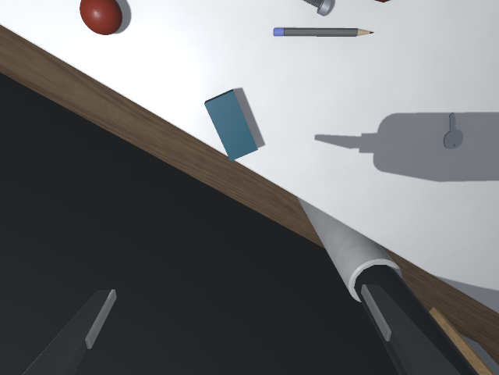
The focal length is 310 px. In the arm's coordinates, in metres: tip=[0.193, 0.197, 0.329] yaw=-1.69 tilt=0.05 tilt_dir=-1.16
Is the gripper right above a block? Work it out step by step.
Block: pixel (231, 125)
Going straight down, the gripper lands at: (228, 135)
Error right in the picture ≈ 0.003 m
Error up in the picture ≈ 0.012 m
Picture right, in the arm's axes = (cos(yaw), sin(yaw)) = (cos(-1.69), sin(-1.69)) = (-0.119, -0.993)
Picture up, in the arm's axes = (-sin(yaw), cos(yaw)) = (0.993, -0.119)
Move = error right × picture right + error up × picture up = 0.003 × (-0.119, -0.993) + 0.012 × (0.993, -0.119) = (0.012, -0.004) m
Target = tip + move = (0.193, 0.197) + (0.012, -0.004) = (0.205, 0.193) m
Distance to move = √(0.012² + (-0.004)²) = 0.013 m
Lined up (within 0.02 m)? 0.013 < 0.02, so yes
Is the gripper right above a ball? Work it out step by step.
Ball: pixel (101, 16)
Going straight down, the gripper lands at: (228, 135)
Error right in the picture ≈ -0.132 m
Error up in the picture ≈ 0.129 m
Picture right, in the arm's axes = (cos(yaw), sin(yaw)) = (cos(-1.69), sin(-1.69)) = (-0.119, -0.993)
Picture up, in the arm's axes = (-sin(yaw), cos(yaw)) = (0.993, -0.119)
Move = error right × picture right + error up × picture up = -0.132 × (-0.119, -0.993) + 0.129 × (0.993, -0.119) = (0.144, 0.116) m
Target = tip + move = (0.193, 0.197) + (0.144, 0.116) = (0.337, 0.313) m
Distance to move = √(0.144² + 0.116²) = 0.185 m
Lined up (within 0.02 m)? 0.185 ≥ 0.02, so no
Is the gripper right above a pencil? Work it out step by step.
Pencil: pixel (319, 32)
Going straight down, the gripper lands at: (228, 135)
Error right in the picture ≈ 0.112 m
Error up in the picture ≈ 0.120 m
Picture right, in the arm's axes = (cos(yaw), sin(yaw)) = (cos(-1.69), sin(-1.69)) = (-0.119, -0.993)
Picture up, in the arm's axes = (-sin(yaw), cos(yaw)) = (0.993, -0.119)
Move = error right × picture right + error up × picture up = 0.112 × (-0.119, -0.993) + 0.120 × (0.993, -0.119) = (0.106, -0.125) m
Target = tip + move = (0.193, 0.197) + (0.106, -0.125) = (0.299, 0.072) m
Distance to move = √(0.106² + (-0.125)²) = 0.164 m
Lined up (within 0.02 m)? 0.164 ≥ 0.02, so no
